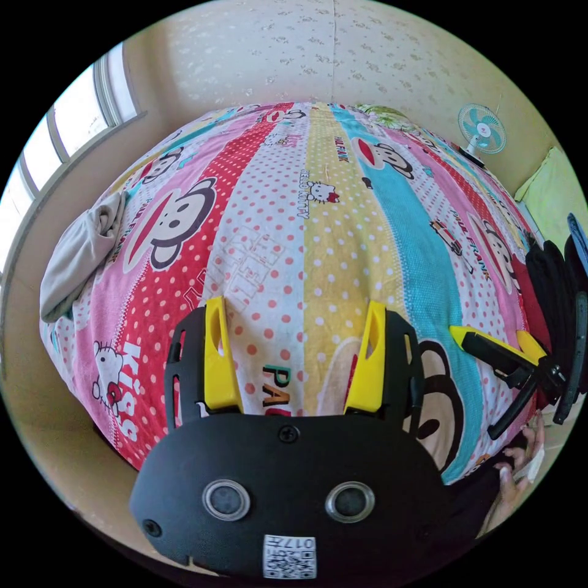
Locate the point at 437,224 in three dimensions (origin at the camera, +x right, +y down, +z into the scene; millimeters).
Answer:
(217, -116, 197)

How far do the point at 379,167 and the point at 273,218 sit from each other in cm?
27.4

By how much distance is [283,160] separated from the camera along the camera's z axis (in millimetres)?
243

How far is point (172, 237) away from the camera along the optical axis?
17.7 cm

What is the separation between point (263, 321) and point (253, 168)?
25.8 centimetres

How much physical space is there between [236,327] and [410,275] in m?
0.167

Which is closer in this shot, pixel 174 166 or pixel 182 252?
pixel 182 252

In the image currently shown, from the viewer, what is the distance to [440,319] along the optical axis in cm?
13.0

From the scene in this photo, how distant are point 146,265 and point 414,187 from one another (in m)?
0.454

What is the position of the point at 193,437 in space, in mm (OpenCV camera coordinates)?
(-35, 47, 42)

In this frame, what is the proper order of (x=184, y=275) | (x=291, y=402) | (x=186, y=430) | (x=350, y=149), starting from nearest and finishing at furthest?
(x=186, y=430)
(x=291, y=402)
(x=184, y=275)
(x=350, y=149)

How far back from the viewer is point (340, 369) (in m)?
0.118

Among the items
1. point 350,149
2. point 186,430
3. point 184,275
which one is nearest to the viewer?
point 186,430

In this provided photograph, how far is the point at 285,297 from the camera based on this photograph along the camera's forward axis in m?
0.141

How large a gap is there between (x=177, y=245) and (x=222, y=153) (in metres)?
0.287

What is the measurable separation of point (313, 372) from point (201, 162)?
17.45 inches

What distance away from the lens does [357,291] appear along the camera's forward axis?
143mm

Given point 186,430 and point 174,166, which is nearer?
point 186,430

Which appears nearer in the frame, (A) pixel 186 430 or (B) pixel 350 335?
(A) pixel 186 430

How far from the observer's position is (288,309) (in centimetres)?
13.7

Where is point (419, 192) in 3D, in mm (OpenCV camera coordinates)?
(234, -205, 238)

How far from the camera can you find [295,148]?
0.270 meters

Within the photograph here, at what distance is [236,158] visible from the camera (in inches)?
10.08
